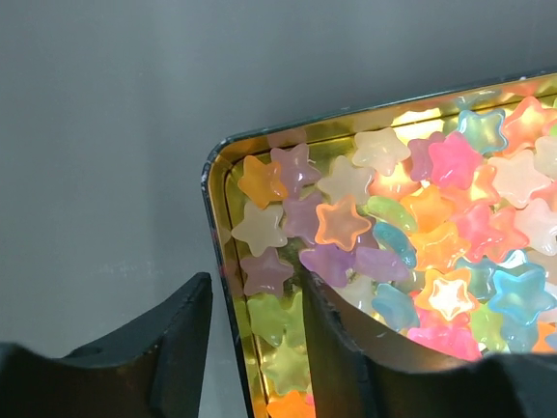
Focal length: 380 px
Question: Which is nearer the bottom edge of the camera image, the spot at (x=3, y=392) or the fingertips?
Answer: The spot at (x=3, y=392) is nearer the bottom of the camera image than the fingertips.

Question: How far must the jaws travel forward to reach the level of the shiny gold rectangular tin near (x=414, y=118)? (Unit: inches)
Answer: Counting only the direction the gripper points, the shiny gold rectangular tin near (x=414, y=118) is ahead of the jaw tips by 1.2 inches.

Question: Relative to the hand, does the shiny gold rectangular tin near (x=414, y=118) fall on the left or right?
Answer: To line up with the shiny gold rectangular tin near (x=414, y=118), the gripper must shift right.

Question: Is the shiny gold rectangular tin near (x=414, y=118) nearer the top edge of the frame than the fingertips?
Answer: Yes.

